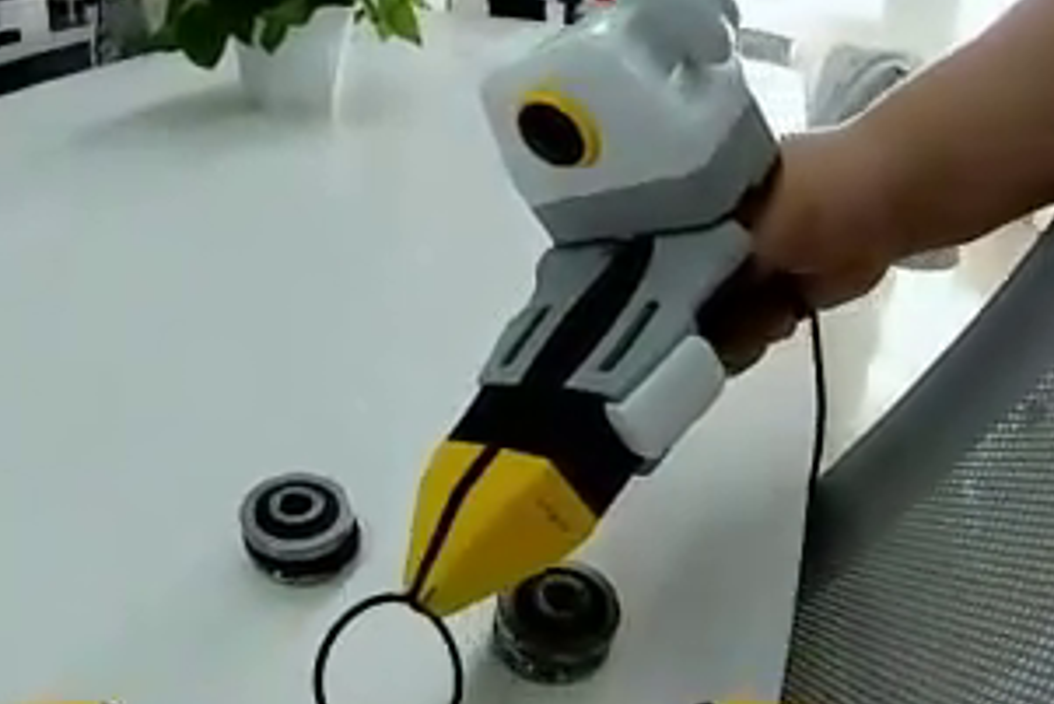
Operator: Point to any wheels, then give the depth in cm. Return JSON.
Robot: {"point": [302, 527], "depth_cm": 25.6}
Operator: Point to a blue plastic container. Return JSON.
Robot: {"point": null}
